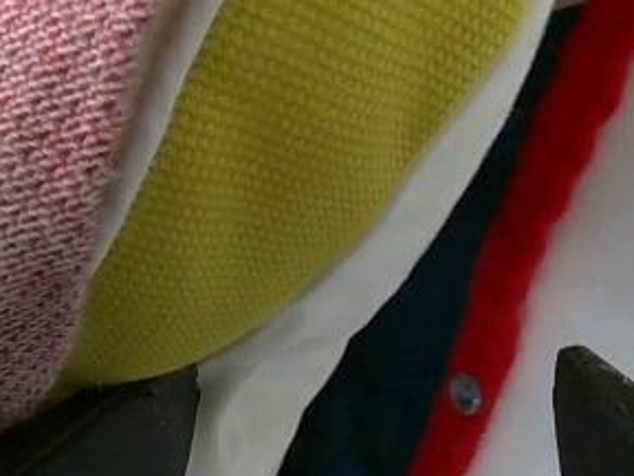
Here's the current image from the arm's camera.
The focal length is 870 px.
Figure out whether the surface at (5, 296) or the bright red hem near (551, 201) is nearer the camera. It may not be in the frame, in which case answer 'null'.

The surface at (5, 296)

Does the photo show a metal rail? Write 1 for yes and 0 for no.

0

I need to know: is the surface at (549, 298) over 46 centimetres from the camera? Write 1 for yes and 0 for no.

0

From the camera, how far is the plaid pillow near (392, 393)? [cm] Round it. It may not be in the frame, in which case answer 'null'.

null

Estimate the distance from the camera to the surface at (113, 111). [cm] Round it.

10 centimetres

